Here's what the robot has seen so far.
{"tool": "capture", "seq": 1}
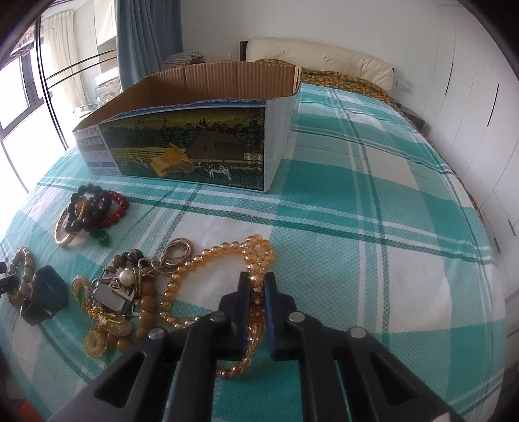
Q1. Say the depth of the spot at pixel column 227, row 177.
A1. 175 mm

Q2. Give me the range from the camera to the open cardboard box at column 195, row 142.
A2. 152 mm

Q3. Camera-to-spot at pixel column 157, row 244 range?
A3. 148 mm

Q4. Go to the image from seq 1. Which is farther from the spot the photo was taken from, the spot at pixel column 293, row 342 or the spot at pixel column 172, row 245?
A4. the spot at pixel column 172, row 245

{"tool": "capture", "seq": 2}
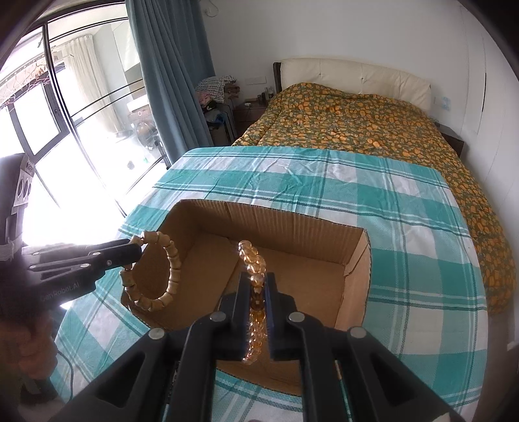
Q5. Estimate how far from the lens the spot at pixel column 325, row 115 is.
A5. 1435 mm

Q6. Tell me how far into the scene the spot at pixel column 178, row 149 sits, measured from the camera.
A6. 1631 mm

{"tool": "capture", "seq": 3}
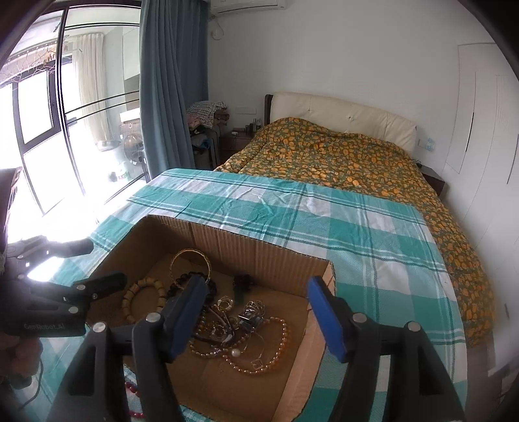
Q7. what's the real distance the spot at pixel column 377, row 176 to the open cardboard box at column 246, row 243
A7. 1463 mm

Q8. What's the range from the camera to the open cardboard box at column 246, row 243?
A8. 250 mm

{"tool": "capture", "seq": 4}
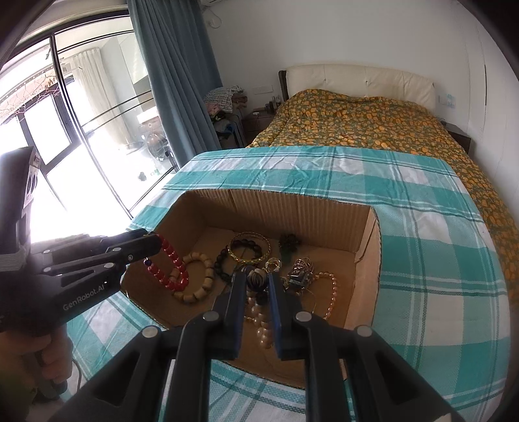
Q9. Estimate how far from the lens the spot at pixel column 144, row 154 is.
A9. 2396 mm

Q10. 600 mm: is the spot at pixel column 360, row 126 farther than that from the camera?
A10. yes

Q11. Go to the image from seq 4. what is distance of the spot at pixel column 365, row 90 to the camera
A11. 1403 mm

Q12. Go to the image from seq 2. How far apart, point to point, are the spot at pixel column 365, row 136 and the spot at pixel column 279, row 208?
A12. 1189 mm

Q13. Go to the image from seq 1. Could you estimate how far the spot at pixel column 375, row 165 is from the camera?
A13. 217 mm

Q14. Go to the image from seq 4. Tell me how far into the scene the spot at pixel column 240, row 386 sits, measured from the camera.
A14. 175 mm

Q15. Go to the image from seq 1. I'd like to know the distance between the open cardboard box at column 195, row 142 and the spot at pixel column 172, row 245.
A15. 86 mm

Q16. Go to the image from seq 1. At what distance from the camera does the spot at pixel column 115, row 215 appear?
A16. 160 mm

